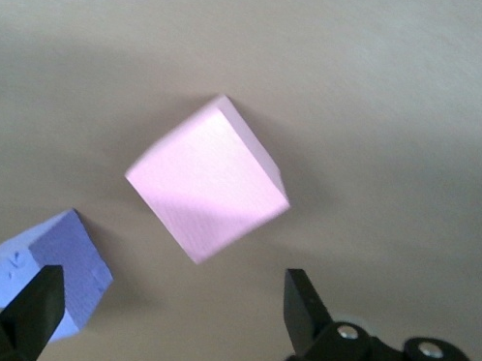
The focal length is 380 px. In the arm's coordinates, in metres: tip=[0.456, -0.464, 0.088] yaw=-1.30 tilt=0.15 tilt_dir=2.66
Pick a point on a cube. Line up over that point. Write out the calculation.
Cube: pixel (210, 181)
Where the gripper would land: (184, 253)
Gap right in the picture ≈ 0.014 m
Gap up in the picture ≈ 0.040 m
Picture right, in the arm's axes = (cos(yaw), sin(yaw)) = (cos(-1.30), sin(-1.30)) = (0.267, -0.964)
Picture up, in the arm's axes = (-sin(yaw), cos(yaw)) = (0.964, 0.267)
Move = gap right * picture right + gap up * picture up = 0.014 * (0.267, -0.964) + 0.040 * (0.964, 0.267) = (0.042, -0.003) m
New position = tip + move = (0.456, -0.464) + (0.042, -0.003) = (0.498, -0.467) m
Length of the move = sqrt(0.042^2 + (-0.003)^2) = 0.042 m
Already lined up (within 0.02 m)? 0.042 >= 0.02, so no
